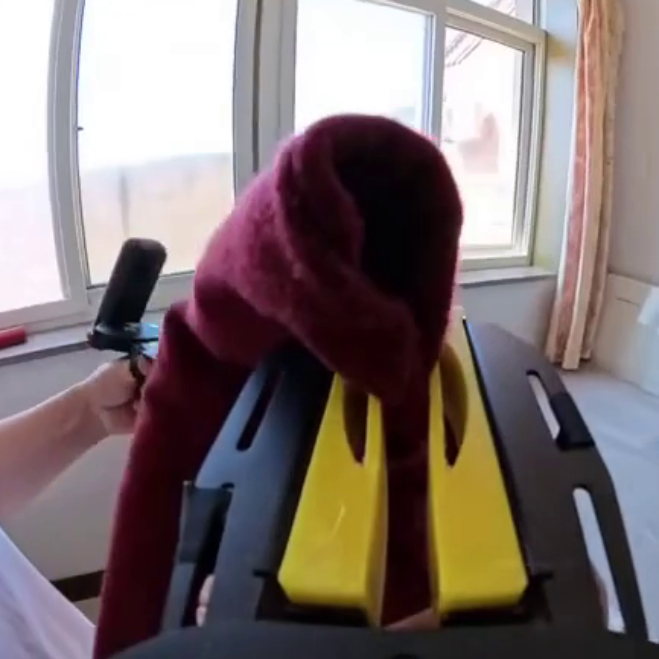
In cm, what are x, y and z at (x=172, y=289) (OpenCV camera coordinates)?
(-52.4, -13.3, 139.1)

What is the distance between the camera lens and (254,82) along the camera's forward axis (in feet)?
4.499

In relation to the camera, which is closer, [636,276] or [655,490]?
[655,490]

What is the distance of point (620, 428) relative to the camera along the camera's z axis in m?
1.436

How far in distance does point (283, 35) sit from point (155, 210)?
29.65 inches

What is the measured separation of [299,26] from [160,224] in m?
0.872

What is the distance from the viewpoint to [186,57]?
4.192 ft

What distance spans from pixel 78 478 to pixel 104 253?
2.476 feet

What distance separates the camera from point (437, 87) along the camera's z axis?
5.403 feet

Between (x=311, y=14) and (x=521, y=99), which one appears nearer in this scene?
(x=311, y=14)

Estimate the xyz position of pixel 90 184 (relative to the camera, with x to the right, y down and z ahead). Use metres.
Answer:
(-0.806, -0.476, 1.286)

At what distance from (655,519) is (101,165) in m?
2.102

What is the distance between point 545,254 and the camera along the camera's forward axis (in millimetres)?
2015

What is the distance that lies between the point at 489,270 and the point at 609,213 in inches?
26.86

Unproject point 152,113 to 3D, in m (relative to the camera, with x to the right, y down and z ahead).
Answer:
(-0.615, -0.717, 1.299)

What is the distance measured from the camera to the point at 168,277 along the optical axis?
139.0 centimetres

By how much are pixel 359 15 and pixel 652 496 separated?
81.91 inches

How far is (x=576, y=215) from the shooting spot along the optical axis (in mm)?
1761

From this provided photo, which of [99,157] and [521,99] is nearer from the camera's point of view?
[99,157]

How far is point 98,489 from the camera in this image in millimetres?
1344

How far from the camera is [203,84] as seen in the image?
1.330 m
